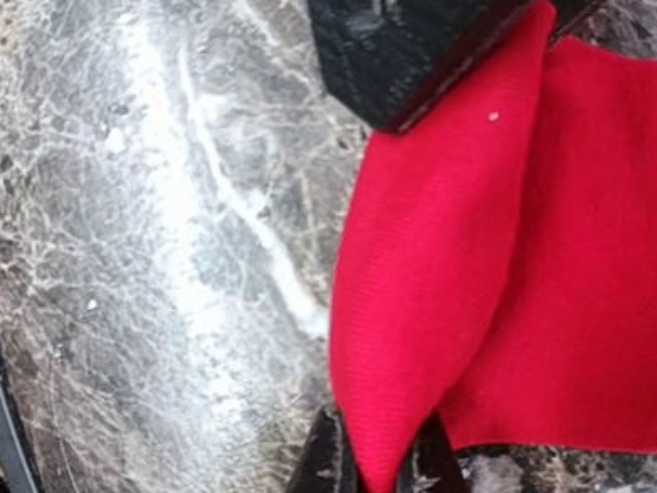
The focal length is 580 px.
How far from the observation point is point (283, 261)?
0.362 feet

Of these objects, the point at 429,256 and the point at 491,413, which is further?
the point at 491,413

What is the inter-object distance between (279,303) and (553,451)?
63mm

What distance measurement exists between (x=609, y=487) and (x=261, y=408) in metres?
0.074

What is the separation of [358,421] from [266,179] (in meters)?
0.056

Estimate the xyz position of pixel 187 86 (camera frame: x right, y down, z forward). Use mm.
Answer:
(-29, -32, 112)

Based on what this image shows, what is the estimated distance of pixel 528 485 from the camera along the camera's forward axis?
0.347 feet

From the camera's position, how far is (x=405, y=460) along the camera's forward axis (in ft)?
0.217

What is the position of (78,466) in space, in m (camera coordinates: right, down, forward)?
(-0.056, 0.049, 0.114)

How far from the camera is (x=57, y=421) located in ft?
0.375

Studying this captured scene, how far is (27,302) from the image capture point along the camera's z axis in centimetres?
11.5

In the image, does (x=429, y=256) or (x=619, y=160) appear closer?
(x=429, y=256)

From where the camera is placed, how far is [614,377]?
9.8cm

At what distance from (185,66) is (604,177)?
0.086 m

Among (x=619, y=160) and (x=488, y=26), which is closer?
(x=488, y=26)

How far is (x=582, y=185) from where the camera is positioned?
9.9cm

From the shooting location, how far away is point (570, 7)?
0.084 meters

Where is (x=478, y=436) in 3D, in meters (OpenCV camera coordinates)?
(0.027, 0.035, 0.099)

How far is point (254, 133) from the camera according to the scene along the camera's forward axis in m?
0.111

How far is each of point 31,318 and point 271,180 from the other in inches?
2.43

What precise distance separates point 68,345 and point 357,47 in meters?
0.086
